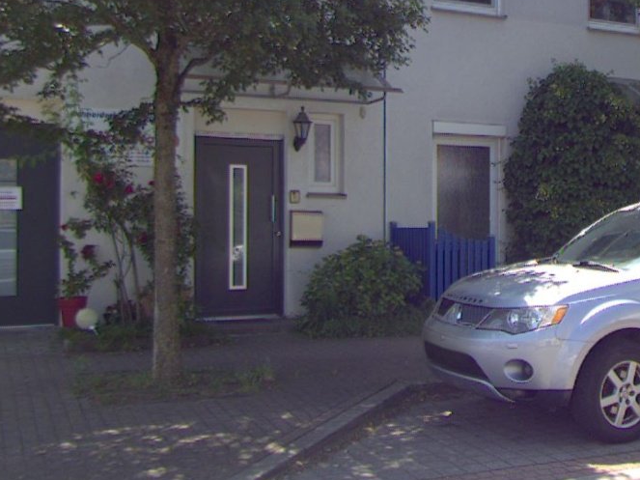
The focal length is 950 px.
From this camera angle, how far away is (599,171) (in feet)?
37.4

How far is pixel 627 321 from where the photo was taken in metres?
6.38

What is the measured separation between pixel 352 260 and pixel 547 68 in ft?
12.8

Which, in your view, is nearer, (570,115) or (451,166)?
(570,115)

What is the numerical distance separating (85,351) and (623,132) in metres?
6.66

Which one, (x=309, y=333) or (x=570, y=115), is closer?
(x=309, y=333)

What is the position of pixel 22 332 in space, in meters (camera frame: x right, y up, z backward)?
(-2.86, -0.87, -10.33)

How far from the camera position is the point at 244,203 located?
11.7 meters

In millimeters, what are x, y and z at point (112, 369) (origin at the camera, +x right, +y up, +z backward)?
(-1607, -992, -8220)

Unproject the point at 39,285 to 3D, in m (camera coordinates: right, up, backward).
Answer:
(-2.90, -0.45, -11.02)

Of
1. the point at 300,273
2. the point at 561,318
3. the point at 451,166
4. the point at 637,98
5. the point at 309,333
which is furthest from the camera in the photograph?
the point at 451,166

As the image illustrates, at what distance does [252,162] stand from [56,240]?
2427mm

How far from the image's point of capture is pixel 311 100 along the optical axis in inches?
462

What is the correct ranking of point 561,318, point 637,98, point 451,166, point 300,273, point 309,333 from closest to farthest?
point 561,318
point 309,333
point 637,98
point 300,273
point 451,166

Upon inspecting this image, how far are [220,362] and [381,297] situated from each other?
2.91 metres

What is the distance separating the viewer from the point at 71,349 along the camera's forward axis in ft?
31.1

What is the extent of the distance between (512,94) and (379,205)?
2.42 meters

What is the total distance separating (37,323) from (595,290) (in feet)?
21.8

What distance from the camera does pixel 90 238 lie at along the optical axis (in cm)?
1103

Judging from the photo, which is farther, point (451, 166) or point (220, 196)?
point (451, 166)

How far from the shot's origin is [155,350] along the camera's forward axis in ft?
26.1

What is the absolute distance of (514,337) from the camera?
20.1ft

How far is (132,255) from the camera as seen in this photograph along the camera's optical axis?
11.1 metres
